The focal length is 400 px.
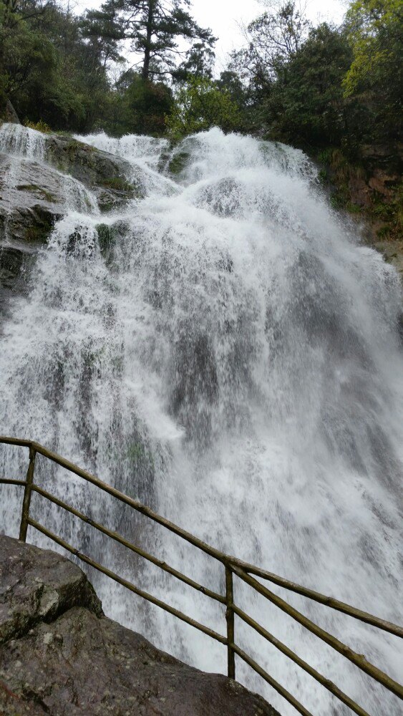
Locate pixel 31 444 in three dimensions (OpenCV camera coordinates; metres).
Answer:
(-1.18, 0.60, 2.79)

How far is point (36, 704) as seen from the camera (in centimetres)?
180

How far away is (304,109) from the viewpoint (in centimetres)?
1401

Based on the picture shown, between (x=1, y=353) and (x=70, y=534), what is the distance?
9.77ft

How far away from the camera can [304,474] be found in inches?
245

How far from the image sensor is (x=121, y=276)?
7.97m

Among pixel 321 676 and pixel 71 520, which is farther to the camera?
pixel 71 520

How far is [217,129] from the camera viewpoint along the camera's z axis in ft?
52.0

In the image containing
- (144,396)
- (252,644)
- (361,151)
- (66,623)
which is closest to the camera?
(66,623)

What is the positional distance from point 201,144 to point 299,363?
1049 centimetres

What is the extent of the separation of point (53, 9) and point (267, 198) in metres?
19.8

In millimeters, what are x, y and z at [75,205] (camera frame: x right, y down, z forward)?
(-2843, -3433, 9109)

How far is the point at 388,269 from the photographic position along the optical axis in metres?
10.7

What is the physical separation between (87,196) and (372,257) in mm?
7644

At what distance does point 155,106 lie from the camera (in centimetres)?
2009

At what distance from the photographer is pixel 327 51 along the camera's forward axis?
46.1 ft

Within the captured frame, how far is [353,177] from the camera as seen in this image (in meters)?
13.2

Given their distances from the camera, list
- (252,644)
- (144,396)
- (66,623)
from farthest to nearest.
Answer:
(144,396) > (252,644) > (66,623)

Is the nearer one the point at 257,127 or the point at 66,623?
the point at 66,623

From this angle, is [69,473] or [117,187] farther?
[117,187]

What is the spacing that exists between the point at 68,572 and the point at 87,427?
350 cm

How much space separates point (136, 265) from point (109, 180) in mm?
4348

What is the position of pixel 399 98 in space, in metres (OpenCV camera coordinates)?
(6.17, -8.10, 12.60)
